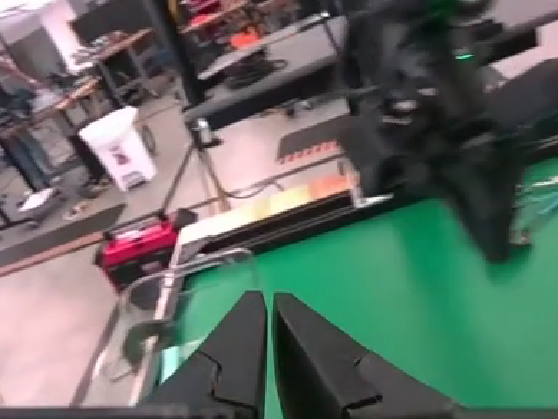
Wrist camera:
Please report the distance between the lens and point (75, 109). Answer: Close to 475.4 cm.
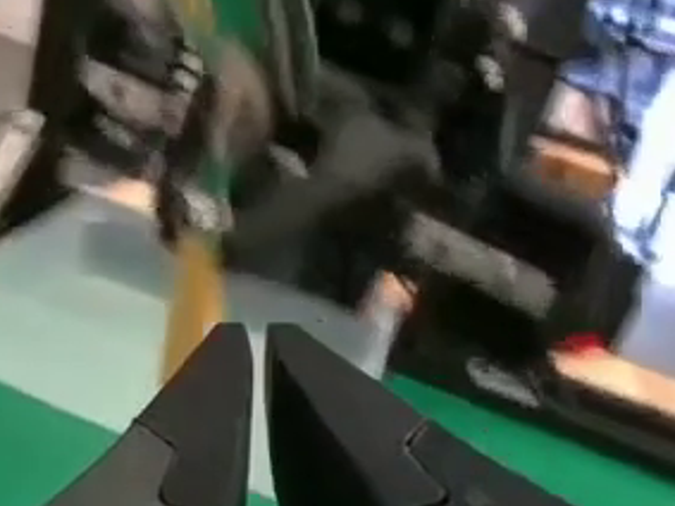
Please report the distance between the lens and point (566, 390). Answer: Close to 65.7 cm.
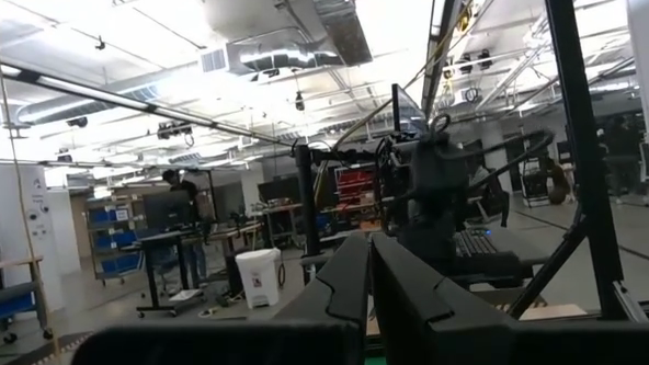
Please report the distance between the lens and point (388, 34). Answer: Close to 389.5 cm.
